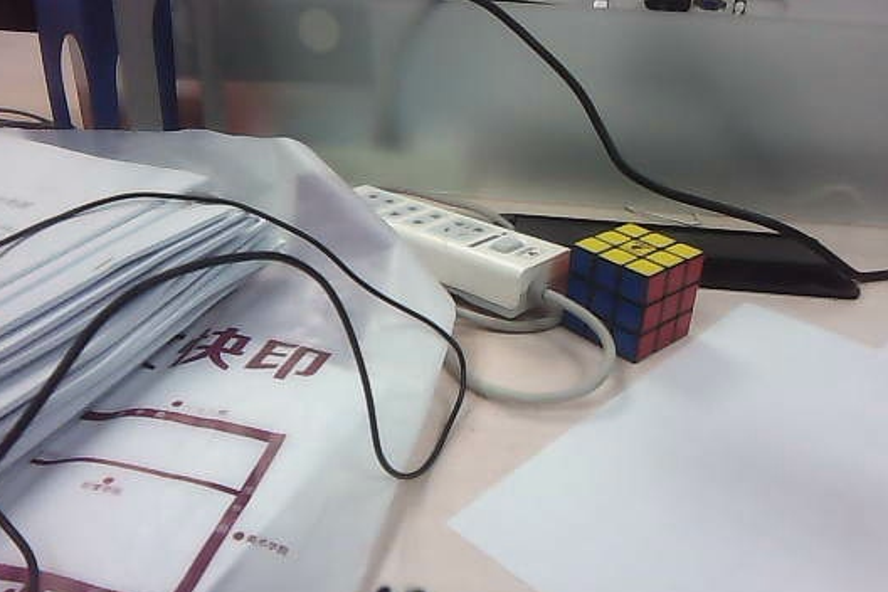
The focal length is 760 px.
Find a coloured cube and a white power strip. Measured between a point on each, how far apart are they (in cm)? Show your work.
Coloured cube: at (634, 276), depth ~ 42.9 cm
White power strip: at (500, 268), depth ~ 46.0 cm
Difference across the image ~ 7.5 cm
Depth difference = 46.0 - 42.9 = 3.1 cm
Total distance = sqrt(difference across the image**2 + depth difference**2) = sqrt(7.5**2 + 3.1**2) = 8.1 cm
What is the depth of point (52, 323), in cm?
32.4
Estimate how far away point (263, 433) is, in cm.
33.6
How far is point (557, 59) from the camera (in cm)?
58.6
